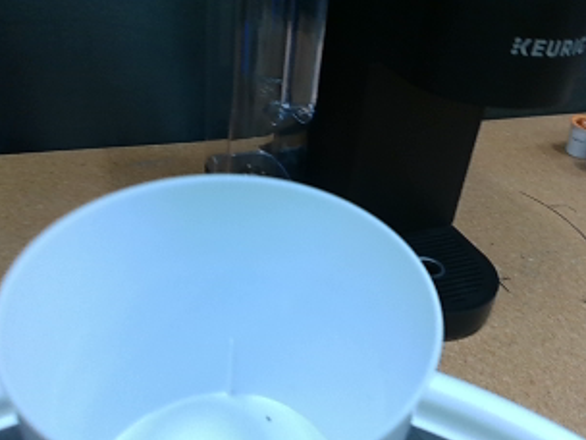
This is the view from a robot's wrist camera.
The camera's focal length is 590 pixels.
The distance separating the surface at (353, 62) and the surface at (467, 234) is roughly 24.2 centimeters.
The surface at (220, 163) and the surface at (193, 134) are 18.3 centimeters apart.
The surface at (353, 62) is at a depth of 45.1 centimeters.
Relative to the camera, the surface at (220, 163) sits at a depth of 55.7 centimeters.
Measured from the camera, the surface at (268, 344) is 15.2 centimeters away.
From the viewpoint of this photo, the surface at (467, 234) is 60.2 centimeters away.
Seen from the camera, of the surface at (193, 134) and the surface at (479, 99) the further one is the surface at (193, 134).
